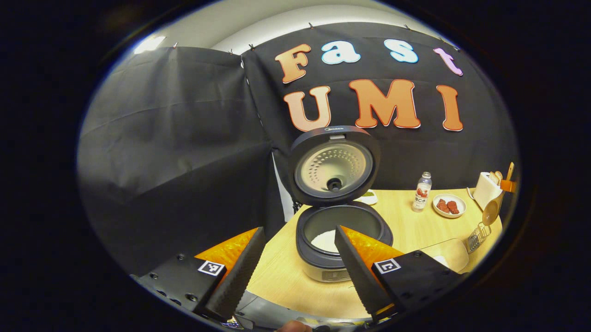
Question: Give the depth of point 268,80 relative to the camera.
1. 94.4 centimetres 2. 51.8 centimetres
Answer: 1

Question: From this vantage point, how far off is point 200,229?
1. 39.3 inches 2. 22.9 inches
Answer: 2

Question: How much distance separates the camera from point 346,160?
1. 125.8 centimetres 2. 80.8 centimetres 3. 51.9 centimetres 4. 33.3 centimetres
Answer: 4

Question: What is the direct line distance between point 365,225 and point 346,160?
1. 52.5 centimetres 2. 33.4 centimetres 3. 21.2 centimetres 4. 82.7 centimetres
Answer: 3

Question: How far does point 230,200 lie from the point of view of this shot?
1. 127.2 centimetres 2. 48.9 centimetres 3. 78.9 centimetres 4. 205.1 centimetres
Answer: 3

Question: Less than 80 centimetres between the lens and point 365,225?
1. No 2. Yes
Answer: 2

